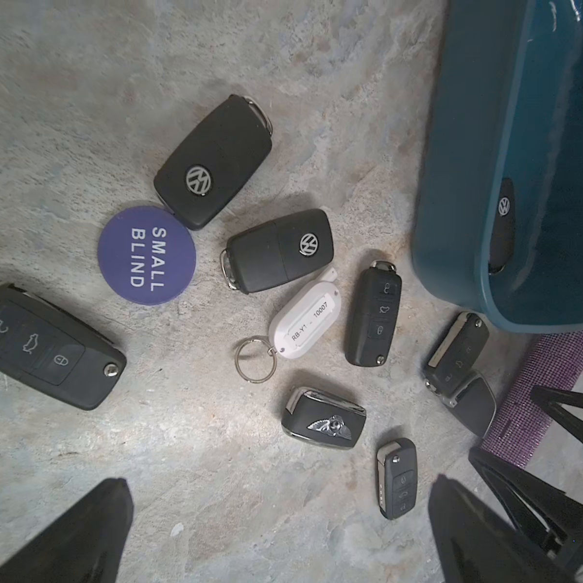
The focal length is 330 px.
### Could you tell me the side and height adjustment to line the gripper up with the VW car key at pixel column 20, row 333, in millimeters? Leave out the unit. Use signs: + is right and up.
-112, 15

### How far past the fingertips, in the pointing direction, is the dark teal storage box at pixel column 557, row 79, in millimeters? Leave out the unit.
249

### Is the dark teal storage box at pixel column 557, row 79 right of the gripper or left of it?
right

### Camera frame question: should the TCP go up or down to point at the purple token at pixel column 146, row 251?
up

